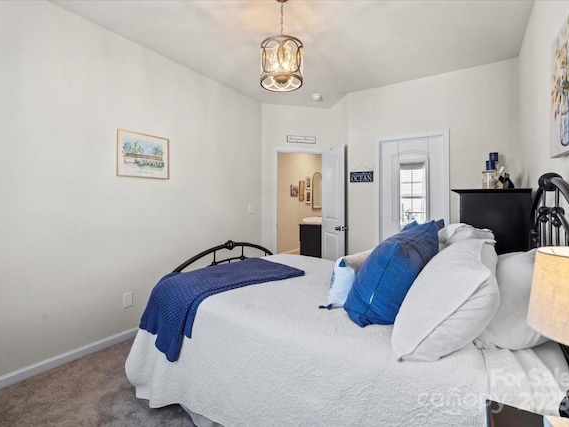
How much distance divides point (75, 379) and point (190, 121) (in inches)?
100

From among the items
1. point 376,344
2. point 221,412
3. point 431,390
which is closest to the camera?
point 431,390

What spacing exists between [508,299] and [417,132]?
3073 millimetres

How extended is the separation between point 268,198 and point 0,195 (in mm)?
3013

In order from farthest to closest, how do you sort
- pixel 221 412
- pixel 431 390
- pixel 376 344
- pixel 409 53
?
pixel 409 53 → pixel 221 412 → pixel 376 344 → pixel 431 390

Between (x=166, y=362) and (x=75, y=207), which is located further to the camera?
(x=75, y=207)

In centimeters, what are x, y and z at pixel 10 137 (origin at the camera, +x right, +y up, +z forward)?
(-184, 51, 217)

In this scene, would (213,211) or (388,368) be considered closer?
(388,368)

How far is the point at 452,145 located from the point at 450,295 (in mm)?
3080

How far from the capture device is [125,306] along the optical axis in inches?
115

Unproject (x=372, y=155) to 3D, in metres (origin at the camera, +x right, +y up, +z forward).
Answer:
(1.10, 0.72, 4.17)

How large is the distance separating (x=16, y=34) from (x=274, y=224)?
329 cm

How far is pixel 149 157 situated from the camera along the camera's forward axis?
3107mm

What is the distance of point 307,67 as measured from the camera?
351 centimetres

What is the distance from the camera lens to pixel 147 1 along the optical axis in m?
2.36

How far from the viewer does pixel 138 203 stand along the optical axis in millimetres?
3024

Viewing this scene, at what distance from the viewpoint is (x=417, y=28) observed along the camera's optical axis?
2.76 m

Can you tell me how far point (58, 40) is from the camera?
7.93 ft

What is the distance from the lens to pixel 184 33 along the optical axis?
110 inches

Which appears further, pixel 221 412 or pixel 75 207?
pixel 75 207

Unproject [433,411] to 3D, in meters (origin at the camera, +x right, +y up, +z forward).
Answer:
(0.46, -0.61, 1.03)

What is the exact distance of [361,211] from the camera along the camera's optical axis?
425 cm

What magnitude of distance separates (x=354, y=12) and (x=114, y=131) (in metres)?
2.17
